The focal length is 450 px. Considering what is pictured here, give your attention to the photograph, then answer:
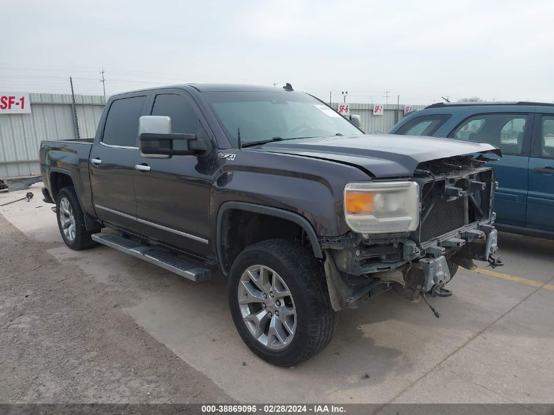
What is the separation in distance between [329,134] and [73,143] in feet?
11.3

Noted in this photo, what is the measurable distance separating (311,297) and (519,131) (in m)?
4.01

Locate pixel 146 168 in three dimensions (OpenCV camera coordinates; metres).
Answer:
(-1.22, -0.36, 4.17)

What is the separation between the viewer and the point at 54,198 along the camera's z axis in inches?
253

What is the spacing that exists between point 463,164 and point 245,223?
1754 millimetres

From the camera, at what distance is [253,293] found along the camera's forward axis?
329 centimetres

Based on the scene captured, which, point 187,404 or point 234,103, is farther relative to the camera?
point 234,103

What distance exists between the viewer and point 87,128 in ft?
46.6

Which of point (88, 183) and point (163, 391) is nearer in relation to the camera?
point (163, 391)

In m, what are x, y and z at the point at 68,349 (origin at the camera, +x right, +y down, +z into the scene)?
(-1.63, 1.11, 3.50)

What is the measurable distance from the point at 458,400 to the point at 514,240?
4160 mm

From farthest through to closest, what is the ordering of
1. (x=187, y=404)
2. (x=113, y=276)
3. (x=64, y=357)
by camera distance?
1. (x=113, y=276)
2. (x=64, y=357)
3. (x=187, y=404)

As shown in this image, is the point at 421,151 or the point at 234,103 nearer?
the point at 421,151

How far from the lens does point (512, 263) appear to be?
5322 millimetres

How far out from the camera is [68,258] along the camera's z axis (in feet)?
19.0

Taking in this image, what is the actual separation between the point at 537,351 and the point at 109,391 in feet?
10.1

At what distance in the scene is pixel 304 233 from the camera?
10.5 feet

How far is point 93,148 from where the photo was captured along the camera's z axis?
520cm

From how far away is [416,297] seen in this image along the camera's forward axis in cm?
300

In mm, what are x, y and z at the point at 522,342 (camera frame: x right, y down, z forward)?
(1899, 1047, 3468)

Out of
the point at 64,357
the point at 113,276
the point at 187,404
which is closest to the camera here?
the point at 187,404

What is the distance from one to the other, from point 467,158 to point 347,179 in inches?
50.9

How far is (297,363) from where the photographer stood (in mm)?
3078
